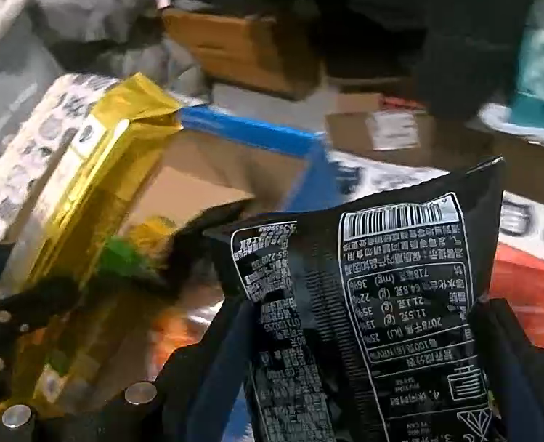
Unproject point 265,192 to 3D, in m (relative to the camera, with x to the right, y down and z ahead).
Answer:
(-0.006, -0.024, 0.385)

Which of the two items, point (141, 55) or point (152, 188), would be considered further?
point (141, 55)

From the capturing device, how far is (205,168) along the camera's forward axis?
414 mm

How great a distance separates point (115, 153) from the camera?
197mm

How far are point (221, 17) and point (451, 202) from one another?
0.871 metres

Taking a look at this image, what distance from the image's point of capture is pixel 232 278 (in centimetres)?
12.4

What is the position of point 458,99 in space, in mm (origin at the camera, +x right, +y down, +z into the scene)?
(190, -126, 422)

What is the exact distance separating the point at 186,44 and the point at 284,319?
1.004 m

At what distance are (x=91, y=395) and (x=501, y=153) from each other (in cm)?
50.5

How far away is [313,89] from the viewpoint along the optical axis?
966mm

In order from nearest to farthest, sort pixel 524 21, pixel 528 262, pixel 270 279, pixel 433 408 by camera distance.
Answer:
1. pixel 433 408
2. pixel 270 279
3. pixel 528 262
4. pixel 524 21

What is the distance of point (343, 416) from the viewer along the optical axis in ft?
0.336

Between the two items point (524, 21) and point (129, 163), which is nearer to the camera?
point (129, 163)

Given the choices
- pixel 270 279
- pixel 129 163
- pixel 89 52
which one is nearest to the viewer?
pixel 270 279

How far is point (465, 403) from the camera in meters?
0.093

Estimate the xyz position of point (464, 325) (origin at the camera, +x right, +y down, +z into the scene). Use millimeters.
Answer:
(44, 25, 96)

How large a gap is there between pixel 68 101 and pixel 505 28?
22.23 inches

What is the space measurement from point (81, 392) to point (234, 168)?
0.794ft

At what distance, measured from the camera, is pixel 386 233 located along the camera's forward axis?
4.16 inches

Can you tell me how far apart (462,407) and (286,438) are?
4.5cm

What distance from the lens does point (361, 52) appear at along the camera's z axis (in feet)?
2.672

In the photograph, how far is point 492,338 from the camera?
8.7 cm
